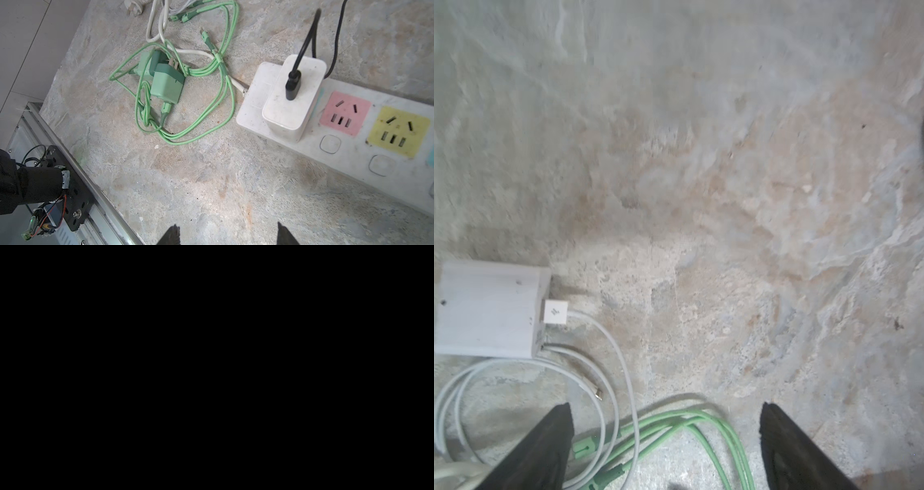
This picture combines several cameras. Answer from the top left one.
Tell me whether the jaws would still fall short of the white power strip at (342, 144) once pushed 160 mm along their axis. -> Nope.
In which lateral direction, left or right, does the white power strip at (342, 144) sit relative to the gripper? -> right
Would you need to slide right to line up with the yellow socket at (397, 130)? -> Yep.
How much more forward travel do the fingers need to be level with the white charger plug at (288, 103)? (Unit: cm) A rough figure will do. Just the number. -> 7
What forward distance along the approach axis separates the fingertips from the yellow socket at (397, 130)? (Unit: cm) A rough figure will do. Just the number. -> 7
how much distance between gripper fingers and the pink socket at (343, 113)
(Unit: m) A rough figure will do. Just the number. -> 0.15
